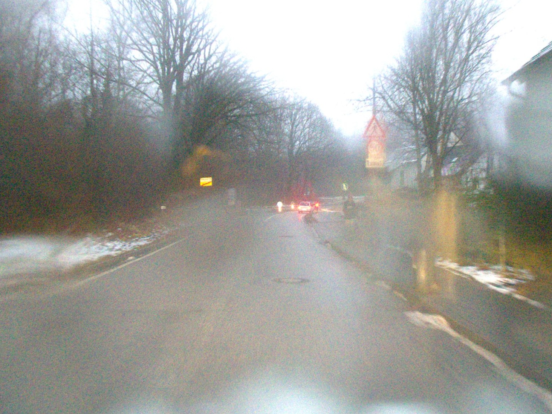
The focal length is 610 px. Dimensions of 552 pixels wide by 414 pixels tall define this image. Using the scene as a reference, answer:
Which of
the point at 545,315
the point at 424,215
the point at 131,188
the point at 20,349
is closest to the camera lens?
the point at 20,349

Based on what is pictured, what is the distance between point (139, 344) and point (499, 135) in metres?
21.0

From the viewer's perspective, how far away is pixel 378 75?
85.1 ft

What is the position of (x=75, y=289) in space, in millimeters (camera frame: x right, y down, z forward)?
(-3528, 1392, 10818)

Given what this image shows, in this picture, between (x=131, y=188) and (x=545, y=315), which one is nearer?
(x=545, y=315)

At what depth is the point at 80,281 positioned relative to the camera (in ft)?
38.6

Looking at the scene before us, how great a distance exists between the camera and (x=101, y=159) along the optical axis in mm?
26129

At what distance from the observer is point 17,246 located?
677 inches

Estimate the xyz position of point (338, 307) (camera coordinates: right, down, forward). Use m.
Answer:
(0.93, 1.43, 9.13)

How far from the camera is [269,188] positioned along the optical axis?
260 feet

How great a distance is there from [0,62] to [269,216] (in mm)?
63334

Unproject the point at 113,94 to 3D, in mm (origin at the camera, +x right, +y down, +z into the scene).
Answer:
(-6239, -4121, 23388)

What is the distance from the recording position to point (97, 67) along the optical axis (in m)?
23.7

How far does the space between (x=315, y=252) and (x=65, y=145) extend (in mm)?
9174

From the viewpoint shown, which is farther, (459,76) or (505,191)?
(459,76)

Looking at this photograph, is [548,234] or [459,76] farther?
[459,76]

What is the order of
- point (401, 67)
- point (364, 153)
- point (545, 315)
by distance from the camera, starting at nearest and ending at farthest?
1. point (545, 315)
2. point (364, 153)
3. point (401, 67)

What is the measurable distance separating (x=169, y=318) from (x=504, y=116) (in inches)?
777

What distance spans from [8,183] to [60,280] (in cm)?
973

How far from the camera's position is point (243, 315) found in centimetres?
846

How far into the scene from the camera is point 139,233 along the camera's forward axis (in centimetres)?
2665

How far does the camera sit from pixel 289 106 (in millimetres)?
43888

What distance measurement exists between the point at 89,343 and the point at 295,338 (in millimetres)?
2308
